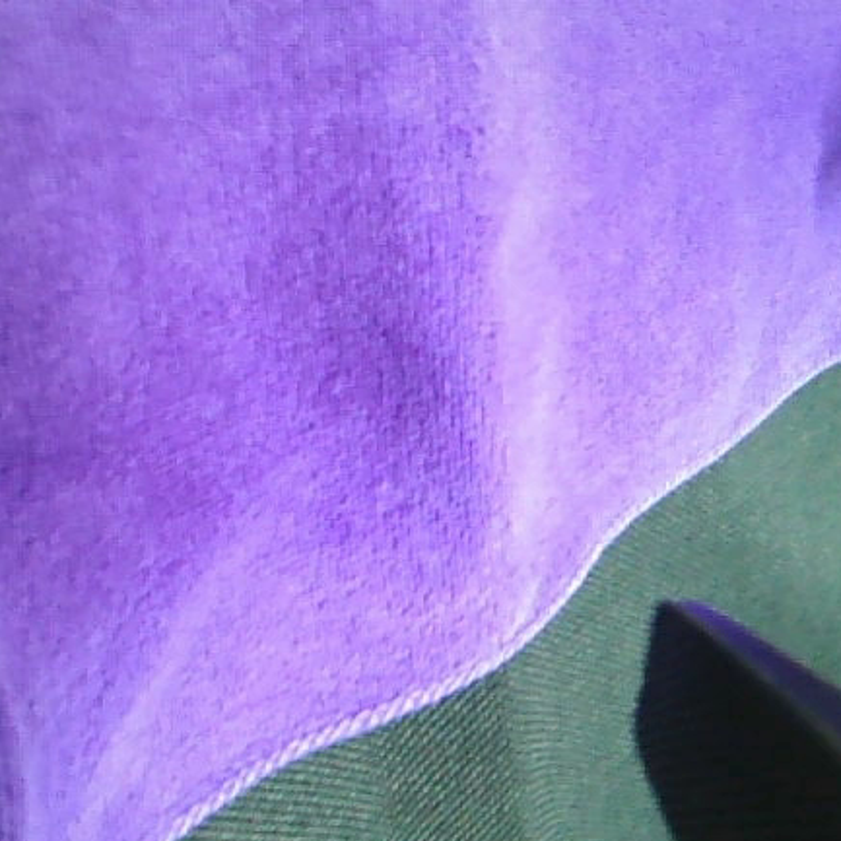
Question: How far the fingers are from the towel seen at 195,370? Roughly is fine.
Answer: 41 mm.

